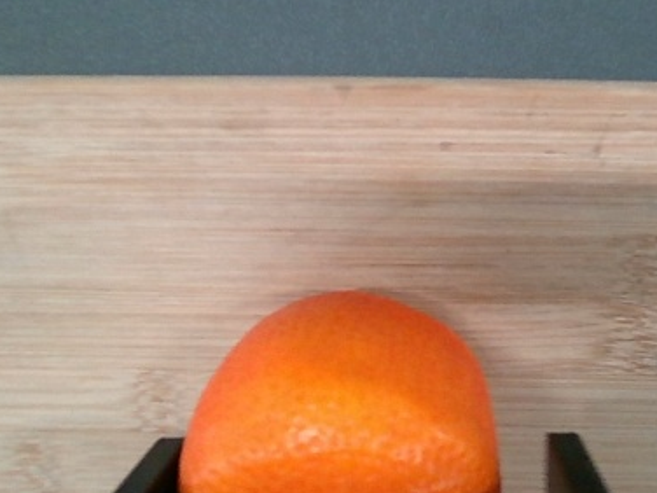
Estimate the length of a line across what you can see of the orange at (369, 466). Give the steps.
Real size ≈ 6.0 cm
Opposite edges: (180, 466), (498, 466)
Apparent size = 498 − 180 = 318 px
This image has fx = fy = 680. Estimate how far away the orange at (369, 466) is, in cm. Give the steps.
Distance from the camera = focal length × real size / apparent size = 680 × 6.0 / 318 = 12.8 cm
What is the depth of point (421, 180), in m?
0.161
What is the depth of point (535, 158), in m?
0.159
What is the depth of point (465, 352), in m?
0.156
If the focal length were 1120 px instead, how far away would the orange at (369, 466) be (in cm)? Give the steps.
Distance from the camera = focal length × real size / apparent size = 1120 × 6.0 / 318 = 21.1 cm
